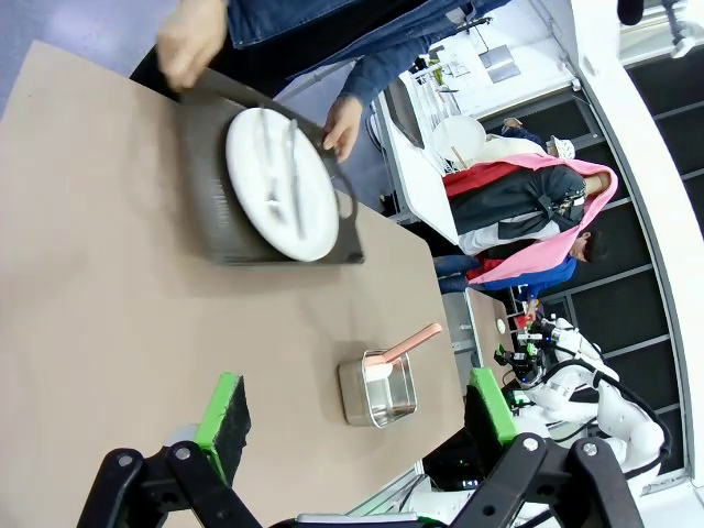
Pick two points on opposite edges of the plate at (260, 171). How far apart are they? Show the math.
Physical span ≈ 25.5 cm
Opposite edges: (245, 110), (319, 258)
Span in the image = √((319 − 245)² + (258 − 110)²) = 165 px
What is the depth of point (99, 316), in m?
0.322
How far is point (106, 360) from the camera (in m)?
0.316
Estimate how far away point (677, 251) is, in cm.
320.7
